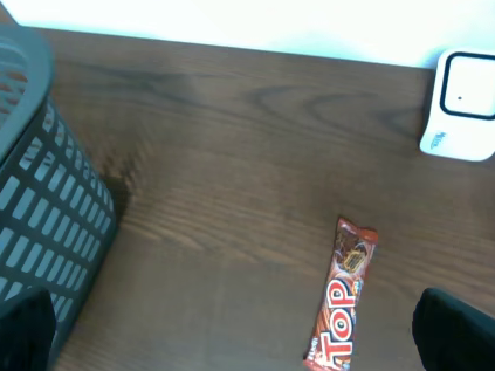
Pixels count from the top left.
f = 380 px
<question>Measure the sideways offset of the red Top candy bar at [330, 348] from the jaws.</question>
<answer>right 4.3 in</answer>
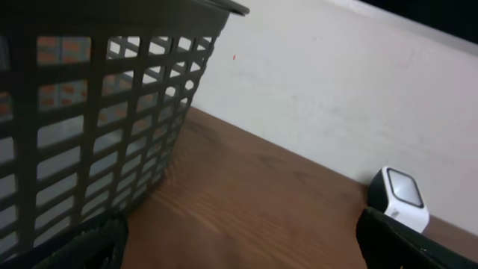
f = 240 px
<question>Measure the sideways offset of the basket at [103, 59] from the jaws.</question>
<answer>left 2.9 in</answer>
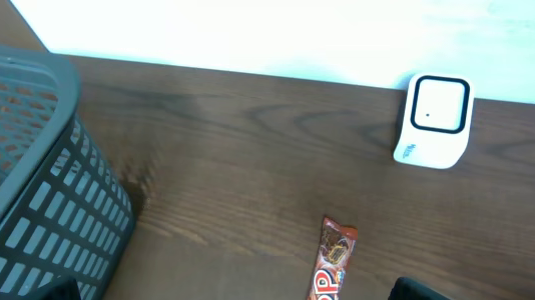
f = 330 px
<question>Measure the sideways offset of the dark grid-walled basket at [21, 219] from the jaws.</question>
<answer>left 7.1 in</answer>
